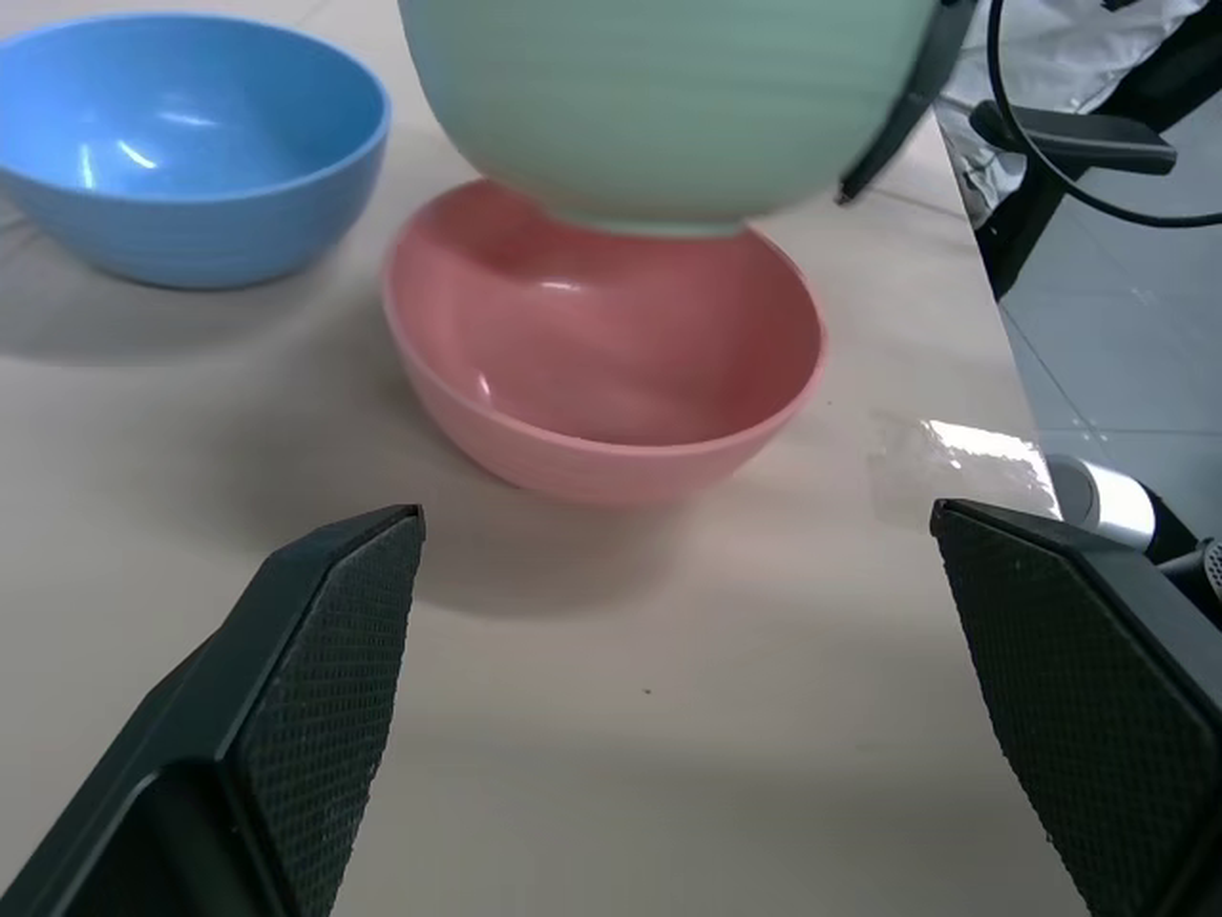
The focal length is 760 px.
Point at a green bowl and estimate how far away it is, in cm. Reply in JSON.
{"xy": [642, 115], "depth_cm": 16.8}
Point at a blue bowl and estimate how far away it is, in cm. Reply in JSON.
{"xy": [188, 151], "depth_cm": 30.1}
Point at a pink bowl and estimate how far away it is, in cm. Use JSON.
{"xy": [600, 367], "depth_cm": 26.2}
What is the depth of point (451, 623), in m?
0.200
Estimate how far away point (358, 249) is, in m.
0.291
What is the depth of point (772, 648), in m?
0.211
